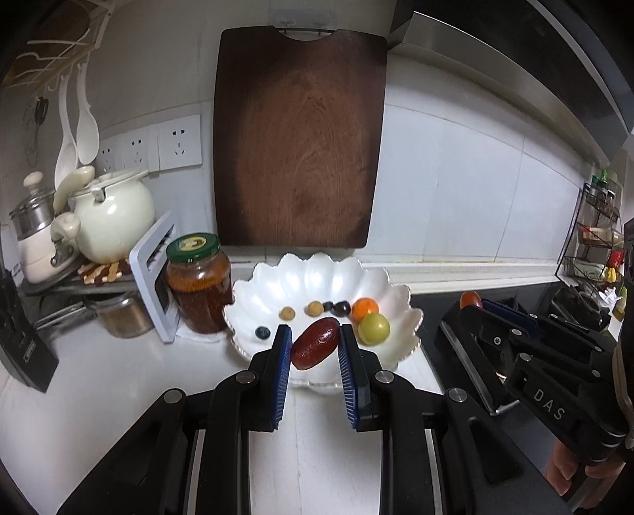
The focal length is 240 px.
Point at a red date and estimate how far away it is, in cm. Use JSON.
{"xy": [316, 344], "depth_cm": 11.5}
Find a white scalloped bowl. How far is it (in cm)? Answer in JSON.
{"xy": [293, 283], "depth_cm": 44.2}
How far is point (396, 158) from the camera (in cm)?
38.8
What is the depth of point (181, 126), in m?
0.32
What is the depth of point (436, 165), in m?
0.40
